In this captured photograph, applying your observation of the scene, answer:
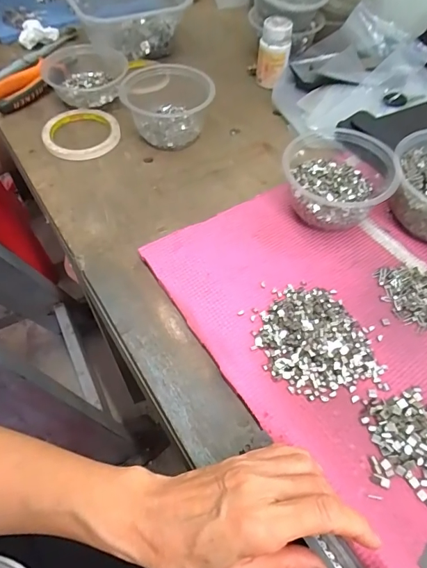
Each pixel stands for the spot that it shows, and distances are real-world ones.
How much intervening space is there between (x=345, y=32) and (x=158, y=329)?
1.787ft

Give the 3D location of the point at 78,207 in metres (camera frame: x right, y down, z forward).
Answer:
(-0.155, -0.088, 0.462)

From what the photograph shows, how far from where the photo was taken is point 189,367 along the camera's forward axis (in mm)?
360

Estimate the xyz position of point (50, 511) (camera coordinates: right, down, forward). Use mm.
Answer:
(-104, 145, 258)

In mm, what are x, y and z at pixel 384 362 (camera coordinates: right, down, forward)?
(149, 68, 352)

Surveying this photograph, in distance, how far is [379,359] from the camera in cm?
35.3

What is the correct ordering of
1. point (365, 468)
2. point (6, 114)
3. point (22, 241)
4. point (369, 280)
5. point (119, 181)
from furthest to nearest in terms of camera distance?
point (22, 241) → point (6, 114) → point (119, 181) → point (369, 280) → point (365, 468)

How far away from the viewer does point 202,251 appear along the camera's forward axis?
41.9cm

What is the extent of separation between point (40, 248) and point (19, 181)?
0.223 meters

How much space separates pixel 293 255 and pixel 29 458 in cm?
29.7

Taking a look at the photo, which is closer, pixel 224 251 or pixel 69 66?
pixel 224 251

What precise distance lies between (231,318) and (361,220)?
6.92 inches

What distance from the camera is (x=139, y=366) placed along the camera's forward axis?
35.6 cm

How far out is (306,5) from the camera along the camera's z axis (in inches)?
22.42

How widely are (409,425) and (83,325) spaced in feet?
3.153

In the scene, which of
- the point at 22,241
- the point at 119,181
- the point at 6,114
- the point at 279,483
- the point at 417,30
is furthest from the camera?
the point at 22,241

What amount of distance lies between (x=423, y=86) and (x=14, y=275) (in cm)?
80.6

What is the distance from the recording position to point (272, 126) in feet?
1.824

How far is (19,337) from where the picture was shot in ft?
3.704

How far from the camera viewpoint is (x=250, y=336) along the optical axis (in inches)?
14.36

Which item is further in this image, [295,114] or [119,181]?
[295,114]

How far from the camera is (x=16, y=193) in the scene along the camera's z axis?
134.4cm

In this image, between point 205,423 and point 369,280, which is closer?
point 205,423
